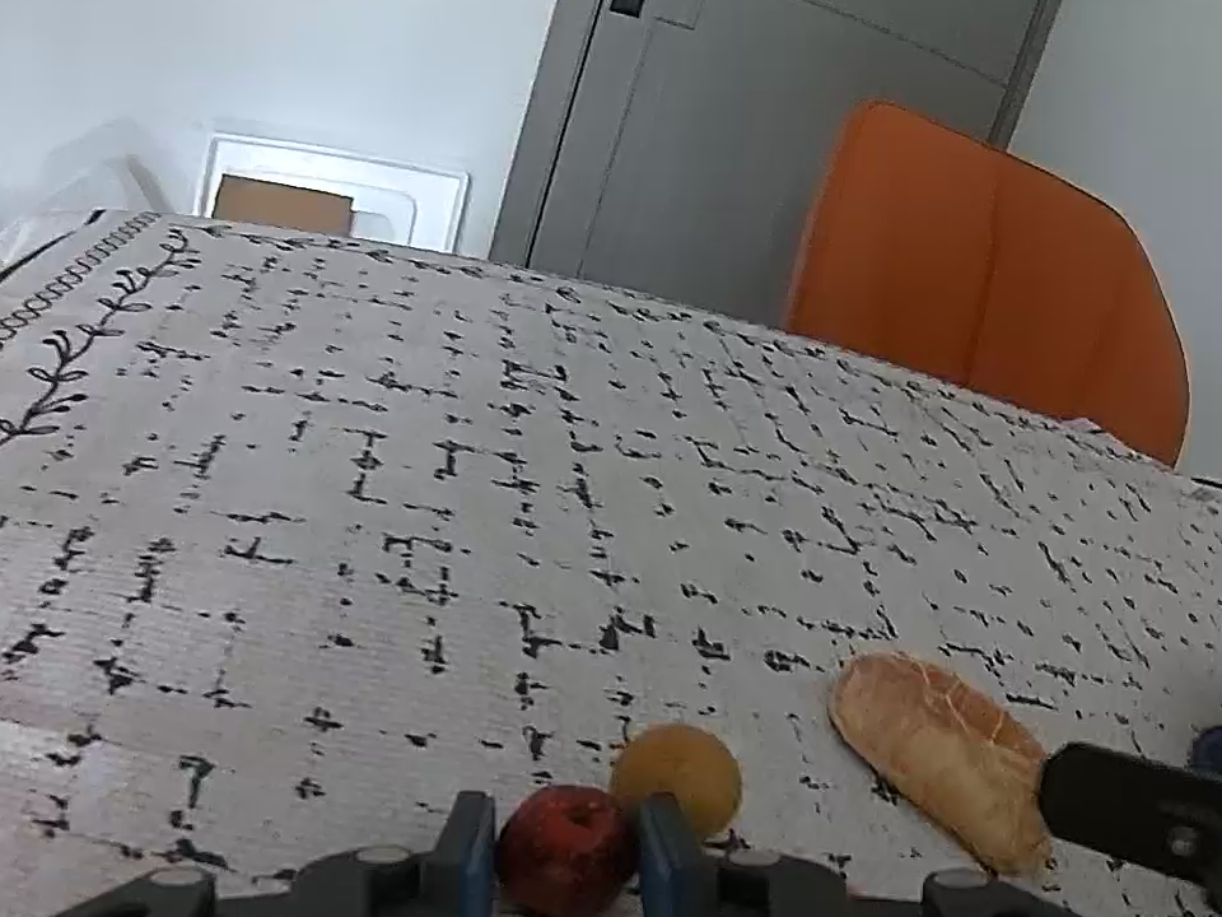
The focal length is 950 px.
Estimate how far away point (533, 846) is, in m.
0.14
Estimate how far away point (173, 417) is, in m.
0.27
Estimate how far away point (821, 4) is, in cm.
139.3
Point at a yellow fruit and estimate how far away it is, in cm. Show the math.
Position in the image: (684, 760)
Edge pixels: (619, 753), (740, 799)
Span in pixels = √((740 − 619)² + (799 − 753)²) = 129 px
Real span ≈ 2.6 cm
Distance = focal length × real span / span in pixels = 950 × 2.6 / 129 = 19.1 cm
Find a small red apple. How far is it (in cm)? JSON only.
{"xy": [564, 852], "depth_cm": 14.1}
